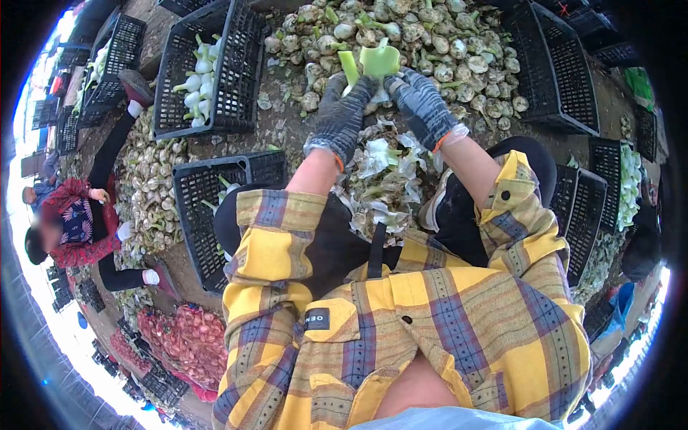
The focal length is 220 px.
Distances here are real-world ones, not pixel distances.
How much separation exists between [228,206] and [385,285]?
0.24 m

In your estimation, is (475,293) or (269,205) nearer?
(475,293)

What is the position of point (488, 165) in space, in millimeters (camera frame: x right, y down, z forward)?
(185, -59, 224)

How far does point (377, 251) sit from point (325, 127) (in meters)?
0.23

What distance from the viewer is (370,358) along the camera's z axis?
188 mm

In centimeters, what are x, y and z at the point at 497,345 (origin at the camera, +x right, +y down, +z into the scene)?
(14.5, 12.2, 13.5)

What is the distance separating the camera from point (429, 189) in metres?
0.66

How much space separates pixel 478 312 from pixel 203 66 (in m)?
0.93

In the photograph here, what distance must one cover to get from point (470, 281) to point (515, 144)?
25.0 cm

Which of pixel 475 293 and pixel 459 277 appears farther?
pixel 459 277

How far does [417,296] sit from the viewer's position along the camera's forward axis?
9.52 inches

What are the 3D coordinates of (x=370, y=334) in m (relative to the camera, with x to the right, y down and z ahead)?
(0.034, 0.134, 0.214)

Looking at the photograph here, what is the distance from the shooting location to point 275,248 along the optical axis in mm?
244

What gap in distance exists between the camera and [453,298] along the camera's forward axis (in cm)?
21.7

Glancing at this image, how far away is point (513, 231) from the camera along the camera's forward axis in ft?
0.72

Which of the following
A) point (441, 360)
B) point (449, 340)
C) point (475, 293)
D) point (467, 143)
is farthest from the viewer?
point (467, 143)

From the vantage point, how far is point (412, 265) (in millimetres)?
347

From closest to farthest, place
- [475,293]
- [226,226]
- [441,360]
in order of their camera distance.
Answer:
[441,360] → [475,293] → [226,226]

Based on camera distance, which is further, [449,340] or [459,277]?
[459,277]

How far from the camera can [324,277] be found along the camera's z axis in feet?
1.31

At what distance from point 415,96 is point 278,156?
47.7 centimetres

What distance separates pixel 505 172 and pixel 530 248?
9.8 cm

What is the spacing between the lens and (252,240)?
237 millimetres
